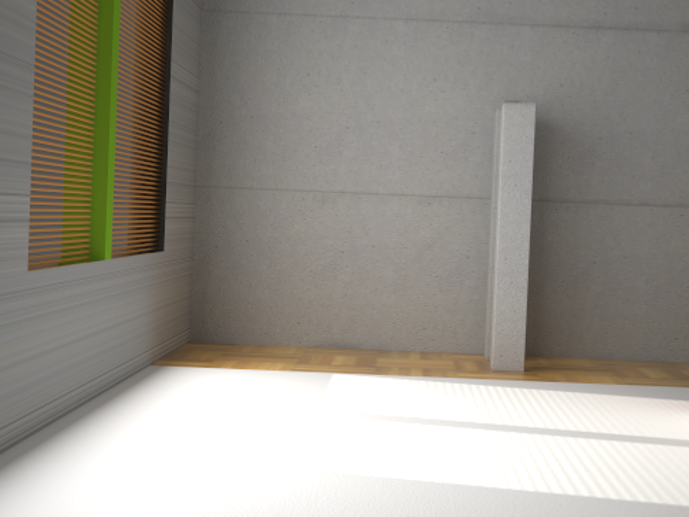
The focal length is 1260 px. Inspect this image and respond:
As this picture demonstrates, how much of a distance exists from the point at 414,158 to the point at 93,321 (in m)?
3.33

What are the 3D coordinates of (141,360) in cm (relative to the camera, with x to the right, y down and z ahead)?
(-115, 58, 721)

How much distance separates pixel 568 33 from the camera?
866cm

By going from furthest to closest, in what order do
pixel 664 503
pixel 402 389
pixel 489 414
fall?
pixel 402 389 → pixel 489 414 → pixel 664 503

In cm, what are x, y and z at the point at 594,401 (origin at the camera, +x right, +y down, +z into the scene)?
(133, 76, 663)

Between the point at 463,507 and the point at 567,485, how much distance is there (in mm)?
576

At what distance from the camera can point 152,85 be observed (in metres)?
8.32

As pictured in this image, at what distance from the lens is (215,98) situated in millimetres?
8791

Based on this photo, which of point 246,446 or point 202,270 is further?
point 202,270

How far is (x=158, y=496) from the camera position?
4.12 m

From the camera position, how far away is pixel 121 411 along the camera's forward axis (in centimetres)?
579

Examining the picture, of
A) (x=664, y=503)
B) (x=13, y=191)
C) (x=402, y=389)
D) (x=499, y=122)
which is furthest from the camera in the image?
(x=499, y=122)

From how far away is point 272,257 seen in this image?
8.81 metres

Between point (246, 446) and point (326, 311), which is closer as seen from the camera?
point (246, 446)

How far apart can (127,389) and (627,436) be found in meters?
2.54

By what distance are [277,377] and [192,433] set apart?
6.23 ft

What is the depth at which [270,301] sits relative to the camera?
29.0 ft

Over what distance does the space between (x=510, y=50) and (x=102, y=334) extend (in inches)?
151

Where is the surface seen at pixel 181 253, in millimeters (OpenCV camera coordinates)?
(-1073, -33, 8353)

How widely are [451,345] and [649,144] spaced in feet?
6.49

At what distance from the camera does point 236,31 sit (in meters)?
8.77

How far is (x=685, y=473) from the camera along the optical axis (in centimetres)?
477

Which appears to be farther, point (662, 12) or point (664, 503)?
point (662, 12)
